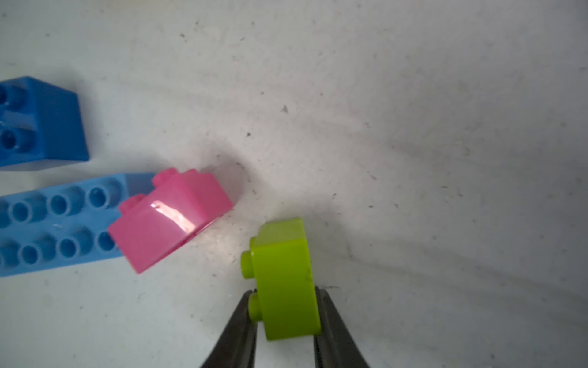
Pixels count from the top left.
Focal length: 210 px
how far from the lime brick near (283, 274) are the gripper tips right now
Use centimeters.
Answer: 3.2
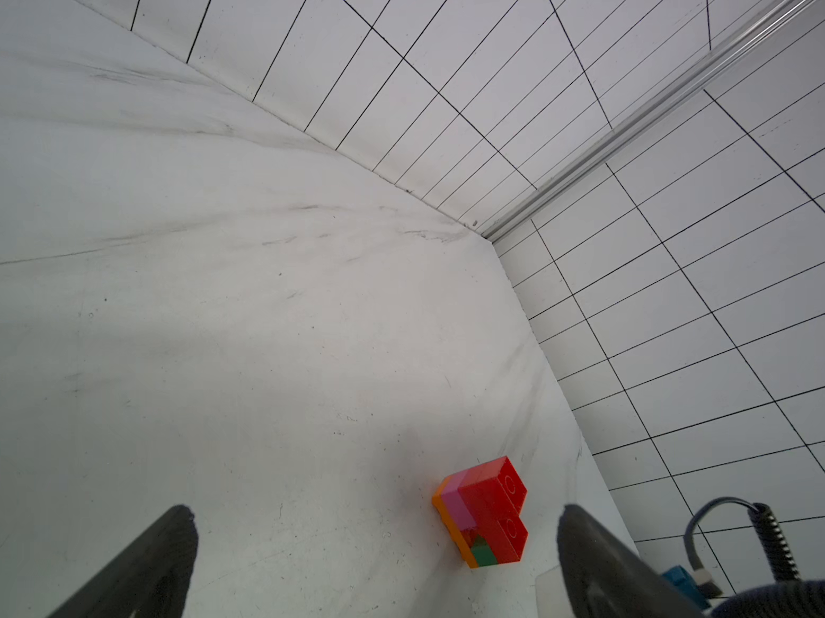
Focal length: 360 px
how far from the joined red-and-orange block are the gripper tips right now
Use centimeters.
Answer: 22.7
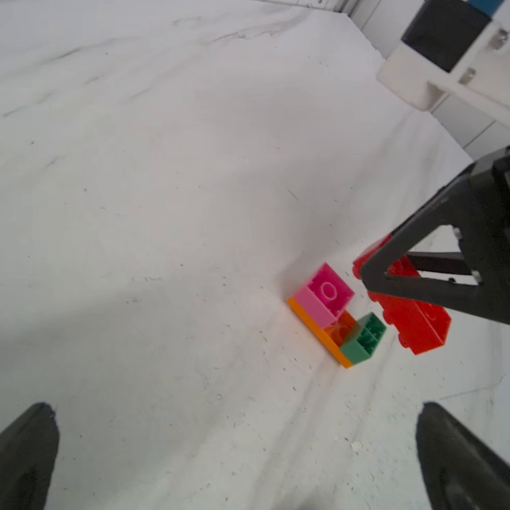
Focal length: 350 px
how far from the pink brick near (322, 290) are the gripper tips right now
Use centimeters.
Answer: 17.5
